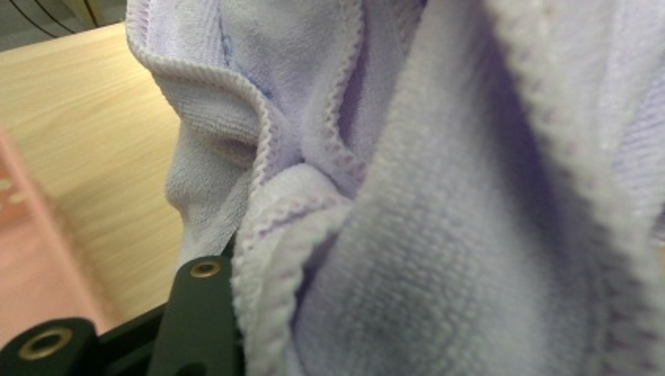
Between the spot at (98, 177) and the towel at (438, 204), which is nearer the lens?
the towel at (438, 204)
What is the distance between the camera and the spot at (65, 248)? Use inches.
9.4in
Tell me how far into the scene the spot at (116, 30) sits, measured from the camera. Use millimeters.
369mm
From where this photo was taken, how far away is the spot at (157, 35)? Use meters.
0.103m
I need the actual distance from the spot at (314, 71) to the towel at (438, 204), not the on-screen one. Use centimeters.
6.3cm
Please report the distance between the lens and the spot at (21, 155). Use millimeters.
273mm
